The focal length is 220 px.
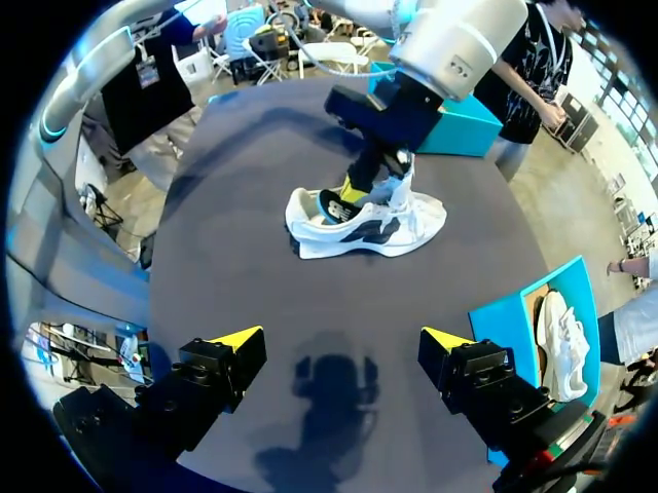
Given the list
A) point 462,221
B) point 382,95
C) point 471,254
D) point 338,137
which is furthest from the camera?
point 338,137

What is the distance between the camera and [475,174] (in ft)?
1.64

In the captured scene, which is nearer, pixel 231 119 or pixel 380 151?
pixel 380 151

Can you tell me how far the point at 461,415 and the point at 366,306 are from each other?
285 millimetres

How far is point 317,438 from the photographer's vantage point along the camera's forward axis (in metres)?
0.25

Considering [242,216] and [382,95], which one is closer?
[382,95]

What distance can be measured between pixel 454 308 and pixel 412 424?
8.82 inches

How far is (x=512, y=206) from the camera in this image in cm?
46.6

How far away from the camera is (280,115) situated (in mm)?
562

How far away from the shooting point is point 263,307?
33.8 centimetres

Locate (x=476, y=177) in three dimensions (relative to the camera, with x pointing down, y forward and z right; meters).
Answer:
(-0.210, 0.494, 0.371)

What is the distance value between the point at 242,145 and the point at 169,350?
1.755 feet

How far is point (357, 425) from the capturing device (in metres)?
0.27

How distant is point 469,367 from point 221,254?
421 mm

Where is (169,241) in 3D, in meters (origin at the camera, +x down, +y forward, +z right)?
(-0.024, 0.374, -0.395)

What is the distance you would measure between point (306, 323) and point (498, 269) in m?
0.41

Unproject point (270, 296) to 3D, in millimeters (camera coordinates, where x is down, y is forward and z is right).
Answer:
(74, 347, -122)

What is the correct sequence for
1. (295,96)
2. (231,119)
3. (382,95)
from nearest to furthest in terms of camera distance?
(382,95) < (231,119) < (295,96)

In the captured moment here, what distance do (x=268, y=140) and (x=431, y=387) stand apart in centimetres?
67.5

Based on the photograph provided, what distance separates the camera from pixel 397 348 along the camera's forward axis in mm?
321

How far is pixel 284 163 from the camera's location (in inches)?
18.48

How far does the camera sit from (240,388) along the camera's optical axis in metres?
0.07

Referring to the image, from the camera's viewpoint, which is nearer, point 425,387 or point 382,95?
point 382,95
